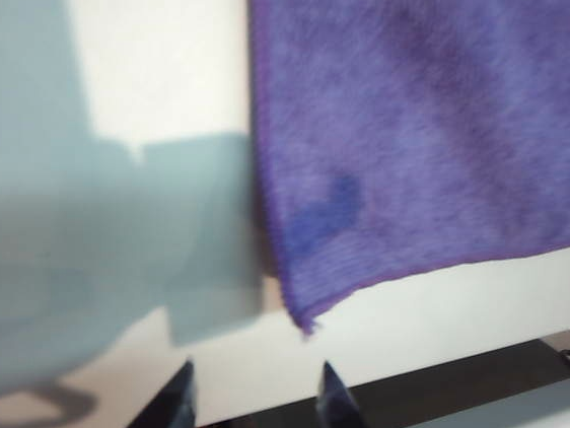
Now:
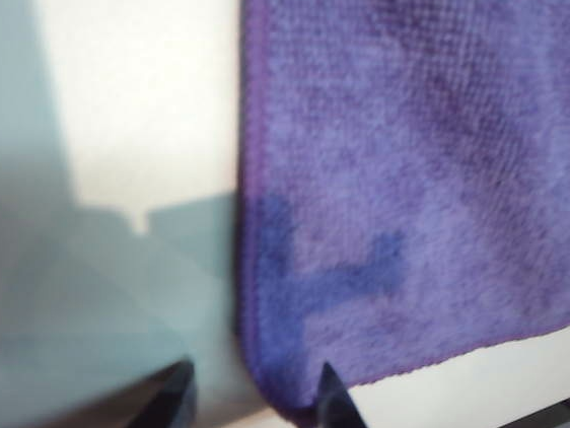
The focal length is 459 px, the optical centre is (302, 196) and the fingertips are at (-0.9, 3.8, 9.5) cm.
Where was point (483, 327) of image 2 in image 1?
[465, 243]
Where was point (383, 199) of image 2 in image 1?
[367, 112]
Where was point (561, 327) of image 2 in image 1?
[540, 252]
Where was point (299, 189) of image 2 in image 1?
[296, 99]
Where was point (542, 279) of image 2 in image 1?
[514, 198]
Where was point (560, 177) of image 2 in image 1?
[519, 103]
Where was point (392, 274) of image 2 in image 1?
[377, 180]
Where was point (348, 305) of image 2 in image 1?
[342, 207]
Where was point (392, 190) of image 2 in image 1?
[374, 106]
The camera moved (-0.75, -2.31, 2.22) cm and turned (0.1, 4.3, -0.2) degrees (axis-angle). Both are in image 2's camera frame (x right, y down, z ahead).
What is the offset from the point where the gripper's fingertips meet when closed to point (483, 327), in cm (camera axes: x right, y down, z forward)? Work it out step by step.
Match in image 1: (465, 243)
Lens distortion: small
Corrected for the turn = (465, 243) rotated by (-0.1, -4.3, 0.2) degrees = (427, 243)
Disparity in y = 243 − 327 = -84 px
Pixels from centre = 243 − 196 = 47 px
Depth = (focal length × move down − pixels from centre × move ahead) / disparity = (459 × (-2.31) − 47 × 2.22) / (-84) = (-1060.29 − 104.34) / (-84) = -1164.63 / (-84) = 13.9 cm
Right of the camera = (x − centre x) × depth / focal length = (483 − 302) × 13.9 / 459 = 5.5 cm
Down from the camera = (y − centre y) × depth / focal length = (327 − 196) × 13.9 / 459 = 4.0 cm
From the fingertips = (right, down, depth) − fingertips = (5.5, 4.0, 13.9) − (-0.9, 3.8, 9.5) = (6.4, 0.2, 4.4) cm
Is that point where the fingertips would close? no
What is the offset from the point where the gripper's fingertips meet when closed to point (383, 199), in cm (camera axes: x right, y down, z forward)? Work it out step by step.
Match in image 1: (367, 112)
Lens distortion: small
Corrected for the turn = (367, 112) rotated by (-0.1, -4.3, 0.2) degrees = (332, 114)
Disparity in y = 114 − 199 = -85 px
Pixels from centre = 114 − 196 = -82 px
Depth = (focal length × move down − pixels from centre × move ahead) / disparity = (459 × (-2.31) − (-82) × 2.22) / (-85) = (-1060.29 − (-182.04)) / (-85) = -878.25 / (-85) = 10.3 cm
Right of the camera = (x − centre x) × depth / focal length = (383 − 302) × 10.3 / 459 = 1.8 cm
Down from the camera = (y − centre y) × depth / focal length = (199 − 196) × 10.3 / 459 = 0.1 cm
From the fingertips = (right, down, depth) − fingertips = (1.8, 0.1, 10.3) − (-0.9, 3.8, 9.5) = (2.7, -3.7, 0.8) cm
Is that point where the fingertips would close? no
